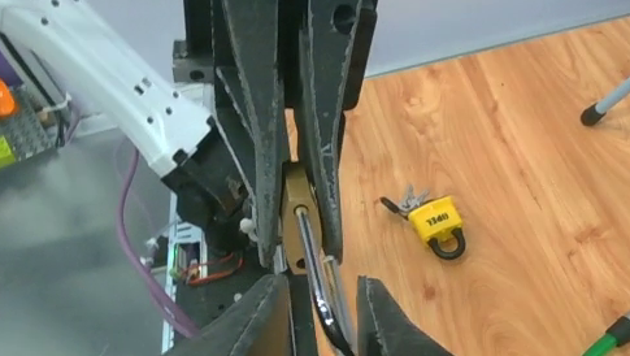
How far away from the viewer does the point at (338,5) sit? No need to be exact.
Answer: 0.18 metres
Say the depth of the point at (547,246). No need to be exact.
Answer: 0.53 metres
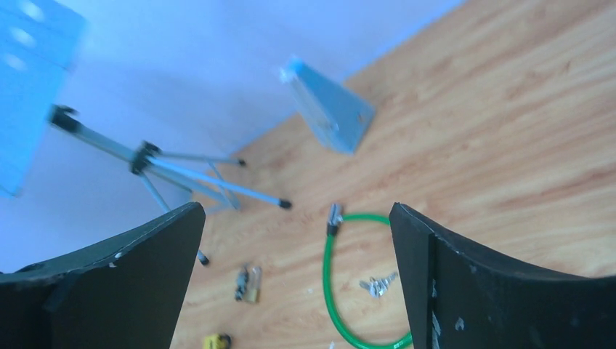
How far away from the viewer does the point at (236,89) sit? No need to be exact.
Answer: 0.82 metres
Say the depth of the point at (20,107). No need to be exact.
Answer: 0.46 metres
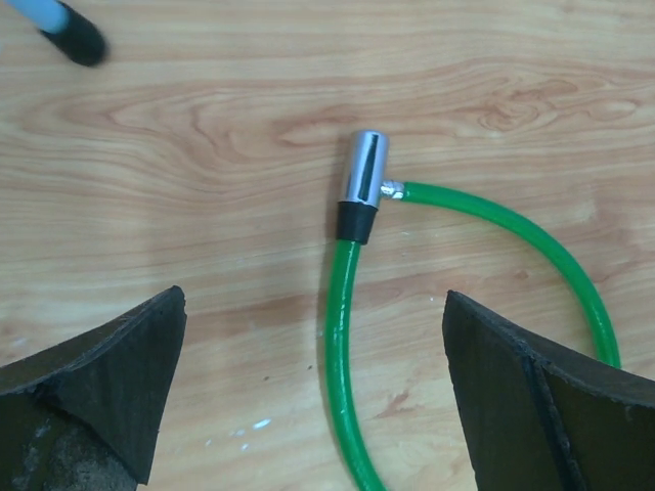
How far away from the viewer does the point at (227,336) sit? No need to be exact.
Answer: 0.22 metres
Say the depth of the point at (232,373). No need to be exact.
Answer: 0.22 metres
